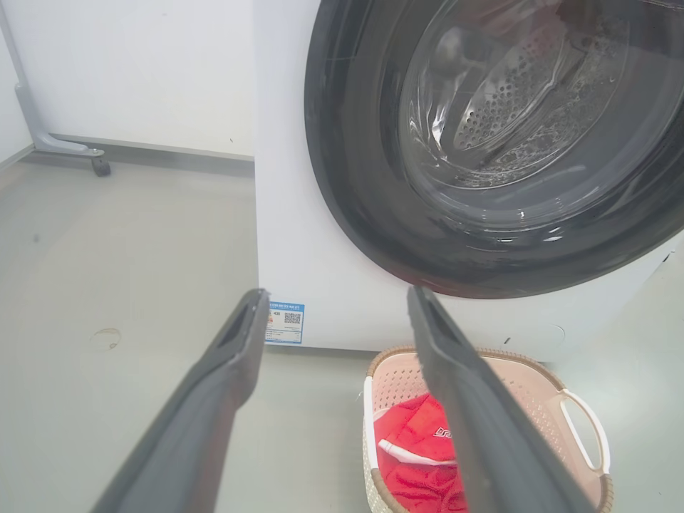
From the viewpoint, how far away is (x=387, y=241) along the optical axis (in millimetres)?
432

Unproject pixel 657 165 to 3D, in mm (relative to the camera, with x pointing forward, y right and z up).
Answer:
(348, 322, 93)

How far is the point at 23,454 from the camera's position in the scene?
462 mm

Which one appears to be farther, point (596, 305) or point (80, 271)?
point (80, 271)

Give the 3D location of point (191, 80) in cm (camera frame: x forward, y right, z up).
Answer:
(97.8, -41.3, 48.2)

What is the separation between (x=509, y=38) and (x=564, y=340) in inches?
20.54

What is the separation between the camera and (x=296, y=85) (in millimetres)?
355

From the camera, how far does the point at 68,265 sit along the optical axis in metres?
0.765

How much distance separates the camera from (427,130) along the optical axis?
0.401 m

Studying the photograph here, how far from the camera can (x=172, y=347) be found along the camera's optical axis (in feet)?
2.076

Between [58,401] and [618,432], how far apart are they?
956 millimetres

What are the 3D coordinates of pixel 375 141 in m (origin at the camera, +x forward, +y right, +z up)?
(0.366, 0.035, 0.118)

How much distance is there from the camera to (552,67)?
363 millimetres

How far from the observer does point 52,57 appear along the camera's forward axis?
933mm

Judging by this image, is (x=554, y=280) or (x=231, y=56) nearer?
(x=554, y=280)

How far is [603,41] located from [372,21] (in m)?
0.236

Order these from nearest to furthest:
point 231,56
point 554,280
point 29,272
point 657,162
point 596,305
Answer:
point 657,162 < point 554,280 < point 596,305 < point 29,272 < point 231,56

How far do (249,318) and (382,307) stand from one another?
47.9 cm

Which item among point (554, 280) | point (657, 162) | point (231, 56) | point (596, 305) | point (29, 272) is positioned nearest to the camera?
point (657, 162)

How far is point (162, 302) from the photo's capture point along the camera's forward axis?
2.349 ft

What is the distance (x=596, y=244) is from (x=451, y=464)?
323 mm

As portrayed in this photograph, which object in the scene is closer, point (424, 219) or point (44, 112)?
point (424, 219)

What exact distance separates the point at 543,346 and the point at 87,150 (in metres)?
1.335
